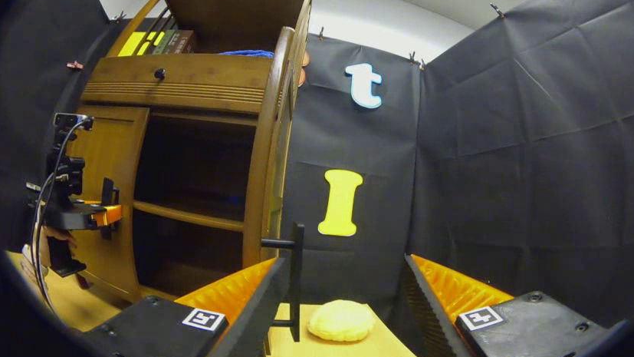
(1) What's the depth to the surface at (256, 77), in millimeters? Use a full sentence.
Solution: Along the camera's viewing axis, the surface at (256, 77) is 448 mm out.
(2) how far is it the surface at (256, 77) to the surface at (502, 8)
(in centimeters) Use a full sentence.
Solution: The segment joining the surface at (256, 77) and the surface at (502, 8) has a length of 268 cm.
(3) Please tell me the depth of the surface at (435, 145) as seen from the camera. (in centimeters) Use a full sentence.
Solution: Relative to the camera, the surface at (435, 145) sits at a depth of 99 cm.
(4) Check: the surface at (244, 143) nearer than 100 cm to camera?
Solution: yes
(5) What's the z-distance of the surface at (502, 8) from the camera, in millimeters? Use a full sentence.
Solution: In camera coordinates, the surface at (502, 8) has a depth of 1319 mm.
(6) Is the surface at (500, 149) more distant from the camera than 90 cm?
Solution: no
